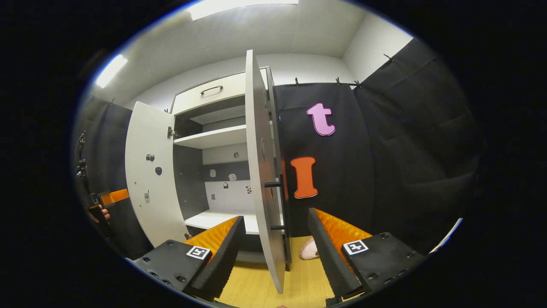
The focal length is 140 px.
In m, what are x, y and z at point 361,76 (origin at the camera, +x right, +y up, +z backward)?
(1.104, 1.150, -1.159)

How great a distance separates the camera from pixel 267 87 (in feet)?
1.639

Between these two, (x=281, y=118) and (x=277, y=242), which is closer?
(x=277, y=242)

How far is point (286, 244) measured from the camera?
41.2 centimetres

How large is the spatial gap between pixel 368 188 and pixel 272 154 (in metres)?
0.822

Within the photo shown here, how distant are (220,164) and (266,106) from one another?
0.527 meters

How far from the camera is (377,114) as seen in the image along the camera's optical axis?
2.375 ft

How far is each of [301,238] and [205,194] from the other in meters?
0.747

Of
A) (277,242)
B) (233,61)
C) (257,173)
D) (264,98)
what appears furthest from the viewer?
(233,61)

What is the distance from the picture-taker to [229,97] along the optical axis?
0.515 meters

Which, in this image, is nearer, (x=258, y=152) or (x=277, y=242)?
(x=258, y=152)

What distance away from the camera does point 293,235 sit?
0.888 metres

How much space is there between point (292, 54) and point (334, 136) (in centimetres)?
172.7

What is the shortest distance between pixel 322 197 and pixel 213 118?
917mm

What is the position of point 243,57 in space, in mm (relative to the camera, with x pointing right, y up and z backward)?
(-476, 1752, -1559)

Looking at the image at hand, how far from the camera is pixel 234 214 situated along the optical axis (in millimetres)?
690

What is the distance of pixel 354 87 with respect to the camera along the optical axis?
93.6cm

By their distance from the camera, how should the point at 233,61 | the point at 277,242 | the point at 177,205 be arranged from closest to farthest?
the point at 277,242 → the point at 177,205 → the point at 233,61

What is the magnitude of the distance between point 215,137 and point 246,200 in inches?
17.83

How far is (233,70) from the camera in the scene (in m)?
1.530

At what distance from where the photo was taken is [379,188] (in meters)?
0.722

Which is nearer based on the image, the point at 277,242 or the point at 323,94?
the point at 277,242

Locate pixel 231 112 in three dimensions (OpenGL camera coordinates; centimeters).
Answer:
(-22.7, 26.9, -67.3)
